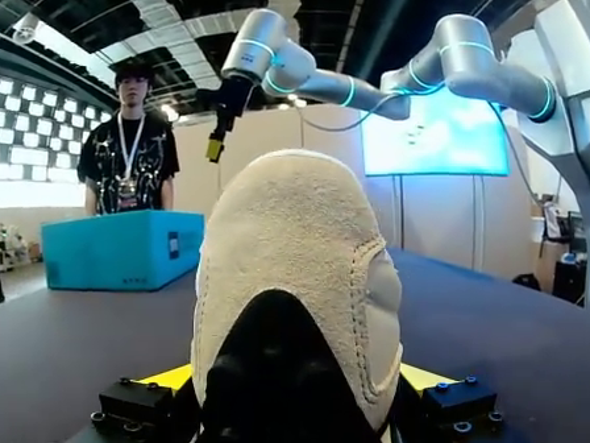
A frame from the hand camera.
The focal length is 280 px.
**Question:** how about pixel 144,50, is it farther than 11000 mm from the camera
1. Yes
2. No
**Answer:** 2

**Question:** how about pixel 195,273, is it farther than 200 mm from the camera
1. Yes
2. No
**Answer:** 1

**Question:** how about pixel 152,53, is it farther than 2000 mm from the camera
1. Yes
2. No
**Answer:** 1

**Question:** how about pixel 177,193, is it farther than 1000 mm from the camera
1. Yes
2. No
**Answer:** 1

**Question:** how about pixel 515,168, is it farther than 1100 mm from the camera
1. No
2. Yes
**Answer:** 2

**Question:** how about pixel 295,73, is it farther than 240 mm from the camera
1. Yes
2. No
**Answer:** 1

